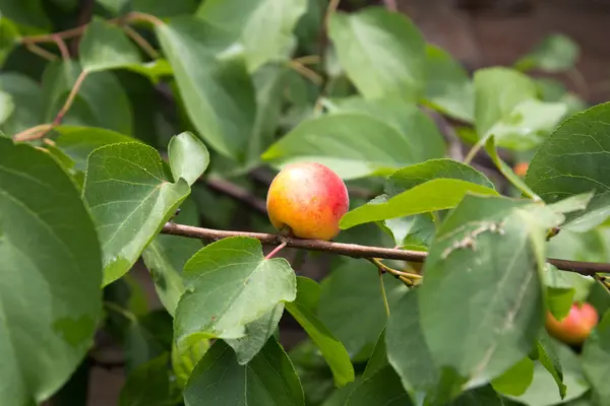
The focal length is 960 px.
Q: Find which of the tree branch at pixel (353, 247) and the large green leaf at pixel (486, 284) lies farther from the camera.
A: the tree branch
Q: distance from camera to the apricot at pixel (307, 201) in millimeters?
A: 484 mm
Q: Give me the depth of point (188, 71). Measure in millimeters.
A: 673 mm
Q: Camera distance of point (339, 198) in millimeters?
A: 498 mm
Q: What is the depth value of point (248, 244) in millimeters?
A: 469 mm
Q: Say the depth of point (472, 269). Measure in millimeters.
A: 392 mm
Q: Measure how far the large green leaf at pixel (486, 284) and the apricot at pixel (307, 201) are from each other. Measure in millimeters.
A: 123 mm
